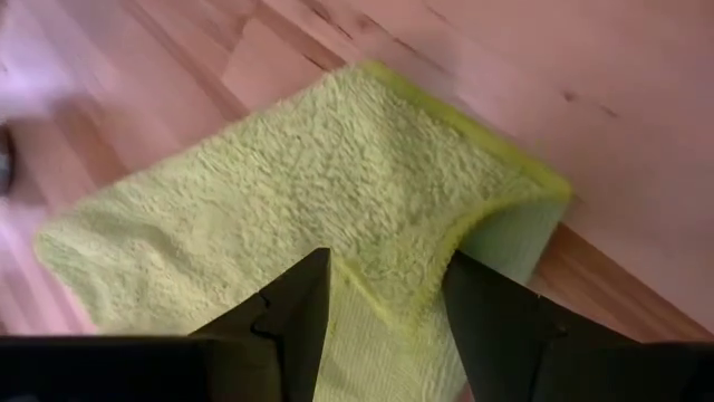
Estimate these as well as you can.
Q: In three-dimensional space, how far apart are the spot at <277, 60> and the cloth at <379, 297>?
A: About 10.9 centimeters
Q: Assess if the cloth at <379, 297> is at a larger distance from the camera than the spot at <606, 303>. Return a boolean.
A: True
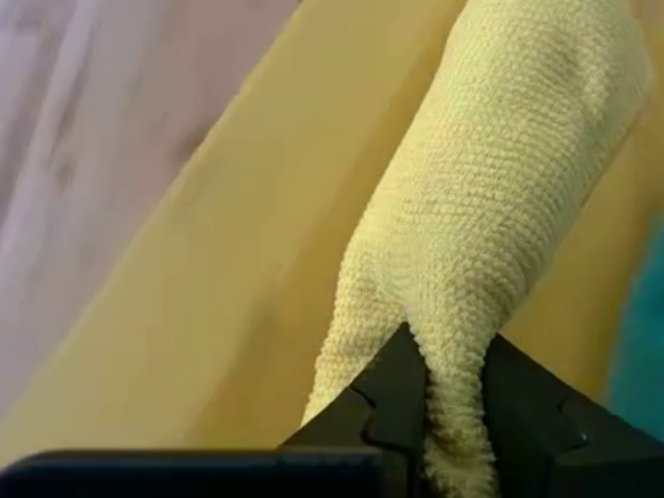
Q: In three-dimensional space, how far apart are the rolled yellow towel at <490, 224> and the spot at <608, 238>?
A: About 10.0 centimeters
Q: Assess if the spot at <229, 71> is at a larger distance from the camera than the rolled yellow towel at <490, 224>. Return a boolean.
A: True
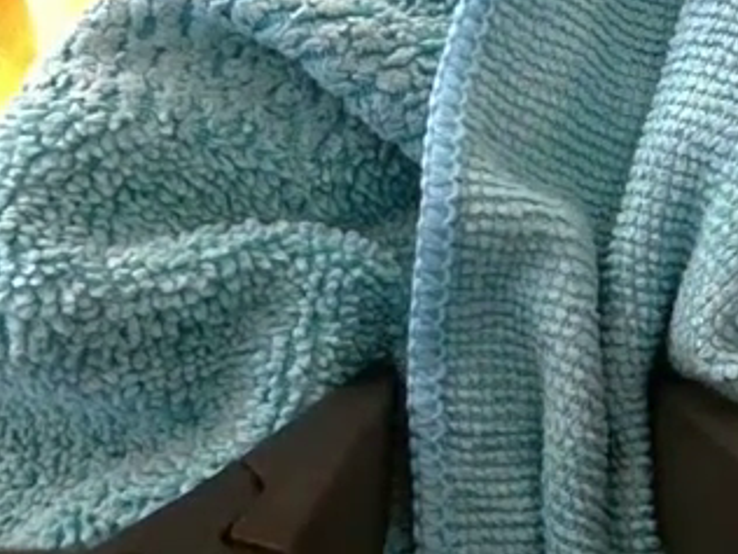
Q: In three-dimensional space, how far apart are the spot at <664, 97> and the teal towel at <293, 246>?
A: About 5.3 centimeters
